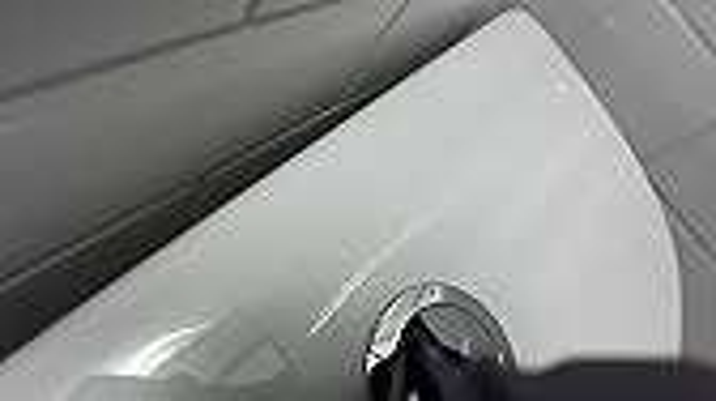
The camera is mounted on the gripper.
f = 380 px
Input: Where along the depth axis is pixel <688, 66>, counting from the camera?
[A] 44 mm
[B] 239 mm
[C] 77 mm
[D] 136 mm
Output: [B] 239 mm
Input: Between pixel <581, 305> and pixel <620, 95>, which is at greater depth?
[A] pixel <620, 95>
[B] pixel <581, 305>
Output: [A] pixel <620, 95>
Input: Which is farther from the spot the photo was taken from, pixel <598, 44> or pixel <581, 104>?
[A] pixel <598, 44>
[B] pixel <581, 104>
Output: [A] pixel <598, 44>
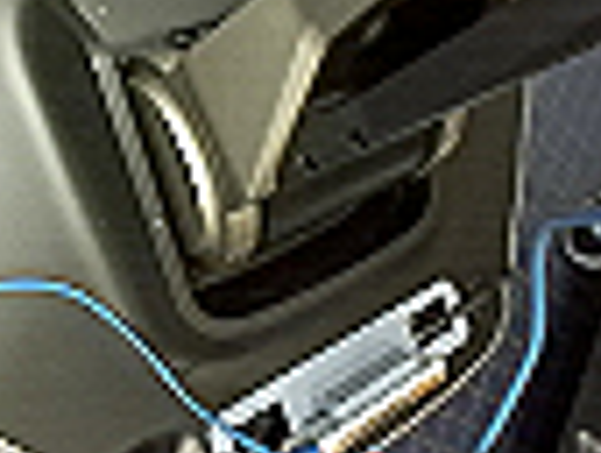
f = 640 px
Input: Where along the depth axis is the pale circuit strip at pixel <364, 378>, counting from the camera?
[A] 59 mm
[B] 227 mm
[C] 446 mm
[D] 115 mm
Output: [C] 446 mm
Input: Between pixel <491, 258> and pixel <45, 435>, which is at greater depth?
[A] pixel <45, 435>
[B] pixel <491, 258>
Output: [B] pixel <491, 258>
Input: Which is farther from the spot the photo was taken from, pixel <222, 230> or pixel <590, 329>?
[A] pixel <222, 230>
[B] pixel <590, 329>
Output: [B] pixel <590, 329>
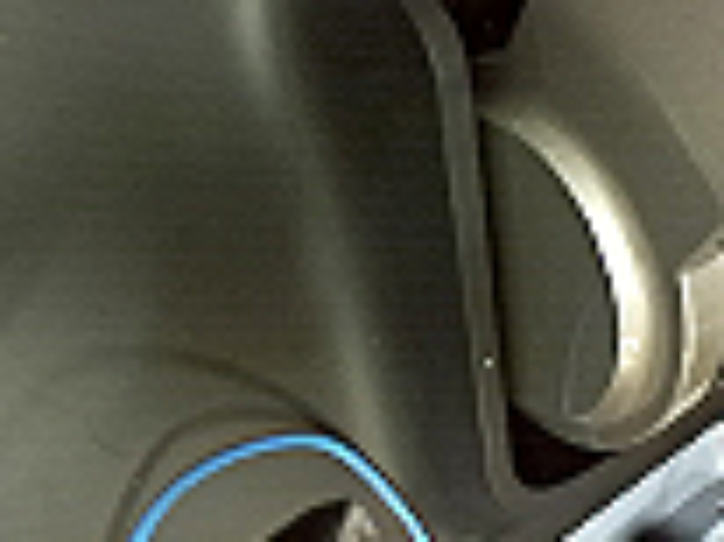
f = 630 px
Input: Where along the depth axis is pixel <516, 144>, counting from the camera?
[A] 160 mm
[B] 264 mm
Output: [A] 160 mm
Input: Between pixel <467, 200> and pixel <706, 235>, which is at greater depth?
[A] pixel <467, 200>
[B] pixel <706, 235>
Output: [A] pixel <467, 200>
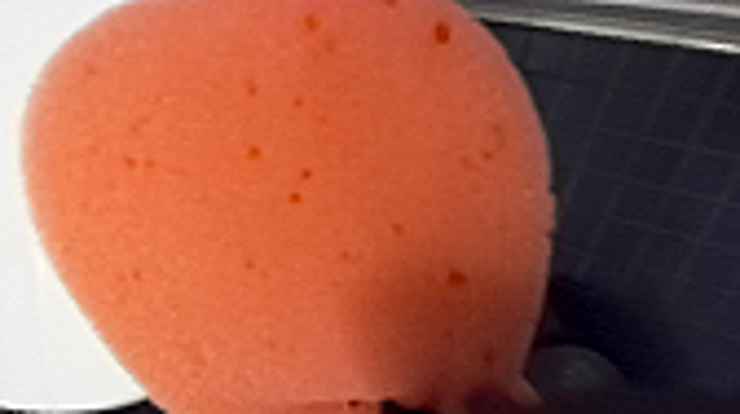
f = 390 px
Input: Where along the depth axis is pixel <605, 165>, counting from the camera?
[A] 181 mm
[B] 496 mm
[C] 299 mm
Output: [B] 496 mm
